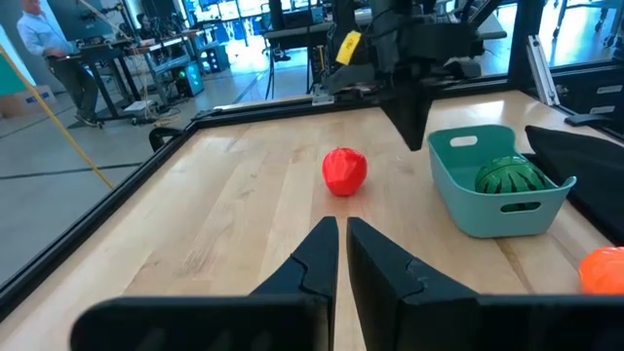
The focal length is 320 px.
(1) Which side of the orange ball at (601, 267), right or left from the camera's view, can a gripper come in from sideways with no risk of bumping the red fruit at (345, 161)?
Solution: Right.
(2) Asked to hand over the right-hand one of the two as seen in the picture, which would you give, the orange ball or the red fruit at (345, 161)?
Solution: The orange ball.
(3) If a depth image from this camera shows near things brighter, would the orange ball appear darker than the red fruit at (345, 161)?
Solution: No.
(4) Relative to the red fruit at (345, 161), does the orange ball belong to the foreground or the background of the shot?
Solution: The foreground.
